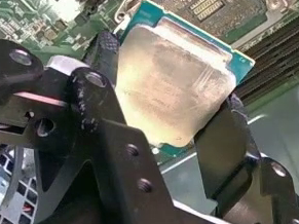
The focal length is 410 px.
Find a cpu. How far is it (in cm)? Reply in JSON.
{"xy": [171, 86], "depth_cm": 14.3}
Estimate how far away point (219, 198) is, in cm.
12.7
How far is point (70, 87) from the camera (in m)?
0.11
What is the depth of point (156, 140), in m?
0.16
